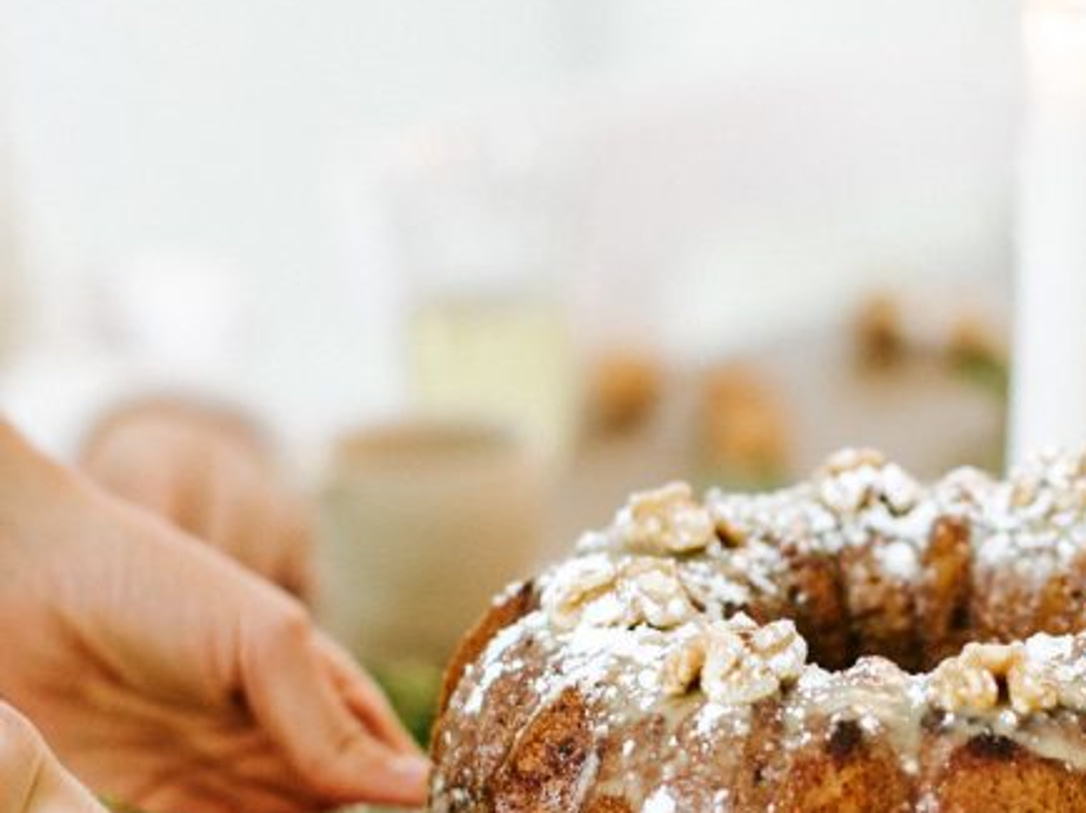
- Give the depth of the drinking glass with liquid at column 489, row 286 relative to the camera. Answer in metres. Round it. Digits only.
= 1.8
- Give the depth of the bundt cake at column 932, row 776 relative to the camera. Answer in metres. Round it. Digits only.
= 1.0
